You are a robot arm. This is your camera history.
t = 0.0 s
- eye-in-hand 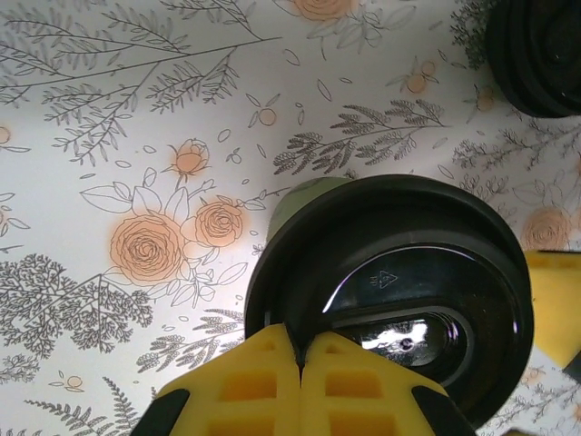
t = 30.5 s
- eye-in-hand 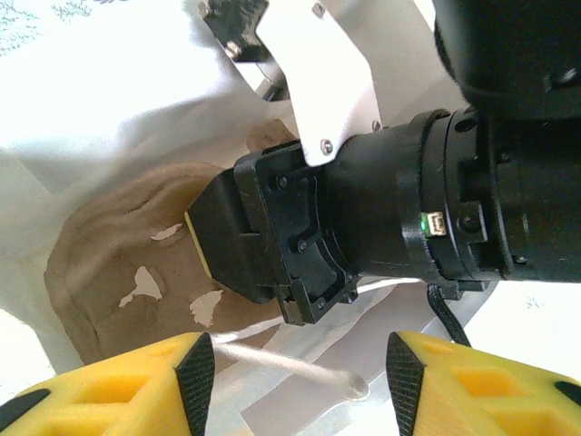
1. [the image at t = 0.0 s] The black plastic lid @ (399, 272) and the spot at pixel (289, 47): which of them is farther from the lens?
The spot at pixel (289, 47), I'd say.
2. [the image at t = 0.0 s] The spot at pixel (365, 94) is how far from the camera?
Roughly 0.201 m.
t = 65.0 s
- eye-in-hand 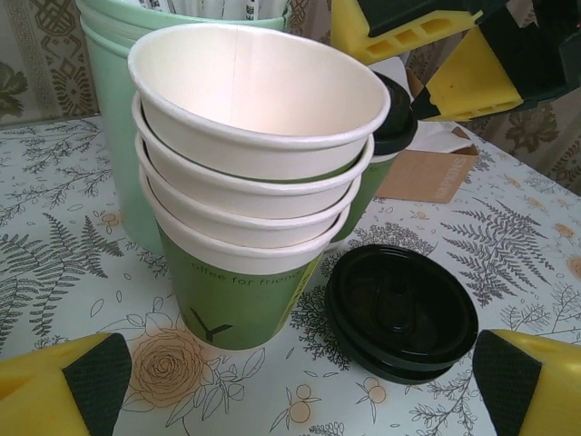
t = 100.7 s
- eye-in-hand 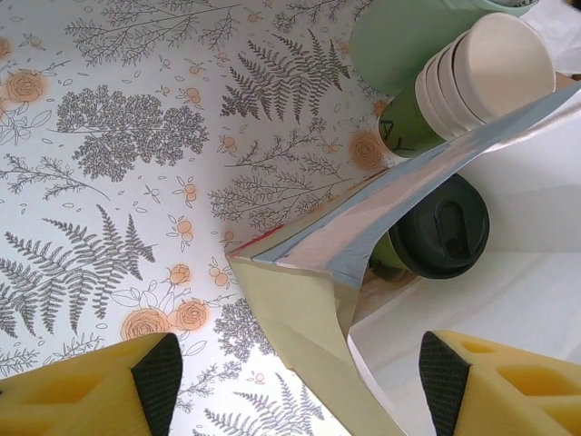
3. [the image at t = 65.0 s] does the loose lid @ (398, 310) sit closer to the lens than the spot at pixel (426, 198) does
Yes.
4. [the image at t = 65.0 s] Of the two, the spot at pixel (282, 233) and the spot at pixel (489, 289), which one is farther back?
The spot at pixel (489, 289), it's more distant.
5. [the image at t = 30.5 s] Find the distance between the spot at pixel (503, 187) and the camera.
The camera is 0.089 m from the spot at pixel (503, 187).
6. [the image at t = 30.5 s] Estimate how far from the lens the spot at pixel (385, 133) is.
0.121 m.
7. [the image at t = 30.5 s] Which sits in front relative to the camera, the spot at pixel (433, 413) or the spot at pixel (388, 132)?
The spot at pixel (433, 413).
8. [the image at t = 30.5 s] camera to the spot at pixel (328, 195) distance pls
Estimated at 0.127 m.
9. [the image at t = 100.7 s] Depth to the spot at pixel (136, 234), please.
The camera is 0.323 m from the spot at pixel (136, 234).
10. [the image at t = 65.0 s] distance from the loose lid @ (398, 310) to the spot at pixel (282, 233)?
Somewhere around 0.137 m.
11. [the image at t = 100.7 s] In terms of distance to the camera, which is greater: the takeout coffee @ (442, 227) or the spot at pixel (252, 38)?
The spot at pixel (252, 38), by depth.
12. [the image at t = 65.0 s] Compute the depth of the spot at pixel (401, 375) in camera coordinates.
It's 0.193 m away.
